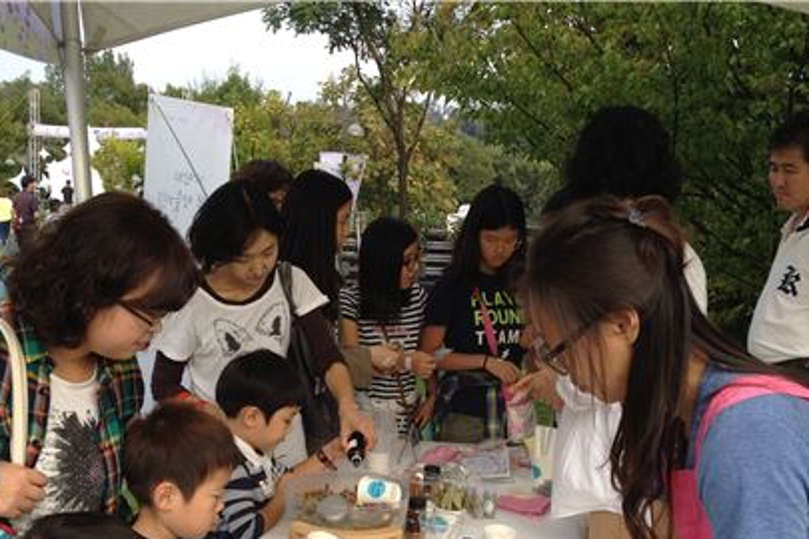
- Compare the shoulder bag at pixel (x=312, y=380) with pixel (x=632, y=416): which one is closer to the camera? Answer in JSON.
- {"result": "pixel (x=632, y=416)"}
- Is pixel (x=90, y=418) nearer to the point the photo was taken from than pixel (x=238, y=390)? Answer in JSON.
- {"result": true}
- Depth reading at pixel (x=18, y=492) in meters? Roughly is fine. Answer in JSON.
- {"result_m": 2.2}
